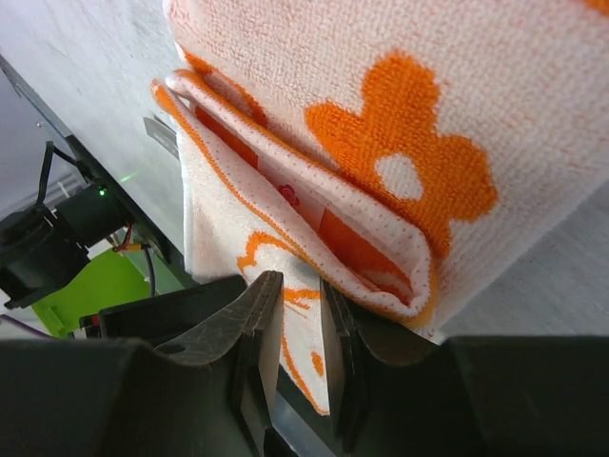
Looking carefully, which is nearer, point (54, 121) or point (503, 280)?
point (503, 280)

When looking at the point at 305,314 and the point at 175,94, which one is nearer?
the point at 175,94

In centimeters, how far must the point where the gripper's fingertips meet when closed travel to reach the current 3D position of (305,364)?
6.8

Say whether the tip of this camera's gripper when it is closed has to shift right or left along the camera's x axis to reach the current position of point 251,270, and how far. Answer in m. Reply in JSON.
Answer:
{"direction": "left", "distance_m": 0.024}

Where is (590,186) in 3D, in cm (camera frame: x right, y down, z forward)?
(5.0, -0.7, 6.4)

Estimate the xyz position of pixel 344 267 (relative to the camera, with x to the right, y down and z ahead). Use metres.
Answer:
(0.013, 0.012, 0.116)

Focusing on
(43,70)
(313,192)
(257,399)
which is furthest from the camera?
(43,70)

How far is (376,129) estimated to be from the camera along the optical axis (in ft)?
0.28

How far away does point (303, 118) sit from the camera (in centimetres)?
10.2

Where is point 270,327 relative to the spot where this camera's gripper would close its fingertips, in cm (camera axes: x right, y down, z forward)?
(-0.6, 1.1, -3.9)

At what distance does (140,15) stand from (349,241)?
0.13m

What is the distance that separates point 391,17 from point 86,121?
0.37 meters

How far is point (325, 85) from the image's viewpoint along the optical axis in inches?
3.49

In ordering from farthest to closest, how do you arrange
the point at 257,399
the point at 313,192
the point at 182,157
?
the point at 182,157, the point at 313,192, the point at 257,399

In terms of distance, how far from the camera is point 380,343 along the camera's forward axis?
7.5cm

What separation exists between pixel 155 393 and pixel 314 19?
0.08m

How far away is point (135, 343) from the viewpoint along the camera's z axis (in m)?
0.03

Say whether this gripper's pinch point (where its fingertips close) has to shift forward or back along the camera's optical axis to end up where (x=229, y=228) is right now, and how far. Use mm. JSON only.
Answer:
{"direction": "forward", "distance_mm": 34}

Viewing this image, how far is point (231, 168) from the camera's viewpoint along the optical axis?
0.13 meters

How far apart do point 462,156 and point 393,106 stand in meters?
0.02

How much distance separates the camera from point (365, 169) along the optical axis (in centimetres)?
9.4

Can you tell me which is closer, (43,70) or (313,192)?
(313,192)

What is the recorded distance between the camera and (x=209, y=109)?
12.5 cm

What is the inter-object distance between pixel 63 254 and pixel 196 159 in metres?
0.34

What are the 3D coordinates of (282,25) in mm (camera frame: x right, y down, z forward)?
(-5, -48, 88)

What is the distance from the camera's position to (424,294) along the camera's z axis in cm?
9.5

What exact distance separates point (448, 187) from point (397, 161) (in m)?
0.01
